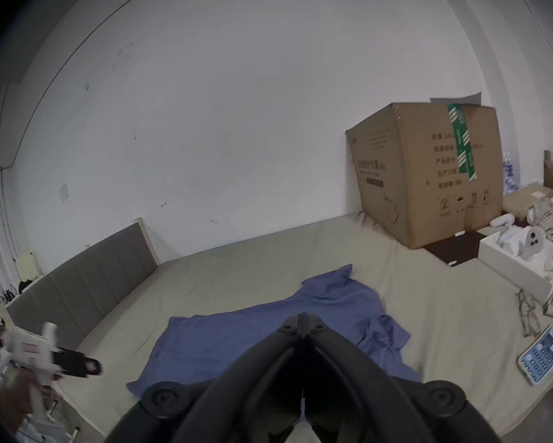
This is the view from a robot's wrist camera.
**How far is point column 341, row 294 from where the picture was taken, in meters? Use a full sentence.**
The depth of point column 341, row 294 is 0.483m.

**What's the z-distance of point column 426, row 210 from the camera, in meters? Use a full sentence.**
Point column 426, row 210 is at a depth of 0.538m.

**Quick one: depth of point column 230, row 324, in meters? Use a full sentence.**
Point column 230, row 324 lies at roughly 0.501m from the camera.

**Tell me the distance from the viewpoint to point column 162, row 275. [meters] Use a full sentence.**
Point column 162, row 275 is at a depth of 1.090m.

**What's the as-the-crow-flies distance from point column 215, row 223 to point column 341, row 294, in meters? Use a full sentence.**
distance from point column 215, row 223 to point column 341, row 294 is roughly 0.988m

**What's the range from the camera to point column 278, row 230, in meters? Use a full sentence.**
The picture puts point column 278, row 230 at a depth of 1.249m.

**How far does point column 209, row 176 lie from the point of view of this shot, in meters? Use a full sentence.**
From where the picture was taken, point column 209, row 176 is about 1.192m away.

**Need depth of point column 215, row 223 from the camera. [meters] Use a full sentence.**
The depth of point column 215, row 223 is 1.271m.

